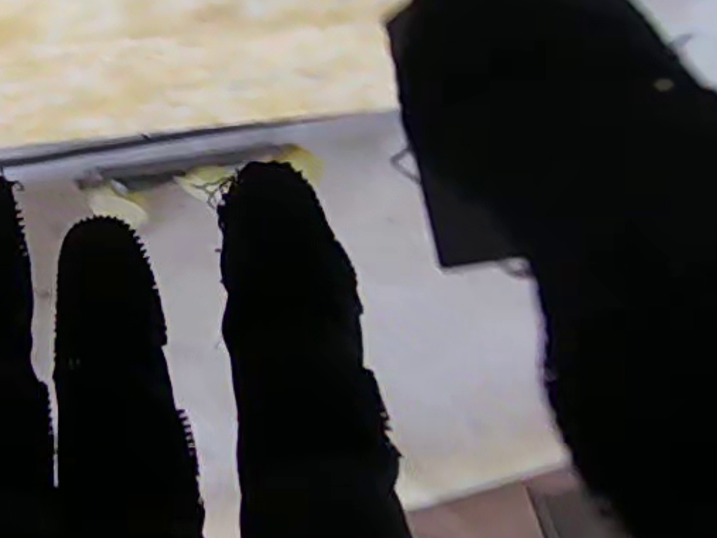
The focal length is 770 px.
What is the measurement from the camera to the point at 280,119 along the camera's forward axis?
63.0cm

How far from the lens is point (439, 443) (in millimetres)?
647

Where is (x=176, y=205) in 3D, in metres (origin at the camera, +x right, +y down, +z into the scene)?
(-0.150, -0.051, 0.622)

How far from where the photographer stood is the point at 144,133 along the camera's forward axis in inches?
22.29

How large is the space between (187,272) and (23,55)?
0.880 feet

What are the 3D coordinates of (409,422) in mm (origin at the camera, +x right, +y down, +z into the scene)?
(34, 117, 641)

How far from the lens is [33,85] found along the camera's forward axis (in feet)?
1.37

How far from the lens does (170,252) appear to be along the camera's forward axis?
610 millimetres

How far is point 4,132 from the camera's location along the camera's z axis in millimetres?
491

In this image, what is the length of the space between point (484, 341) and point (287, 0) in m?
0.39

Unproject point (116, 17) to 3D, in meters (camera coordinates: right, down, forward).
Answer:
(-0.116, -0.121, 0.350)

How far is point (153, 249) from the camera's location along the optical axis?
604 millimetres

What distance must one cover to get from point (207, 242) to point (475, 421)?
0.26 m

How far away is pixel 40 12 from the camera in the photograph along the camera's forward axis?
326mm

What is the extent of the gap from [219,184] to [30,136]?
0.587 ft

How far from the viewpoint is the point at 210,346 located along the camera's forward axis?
1.967ft
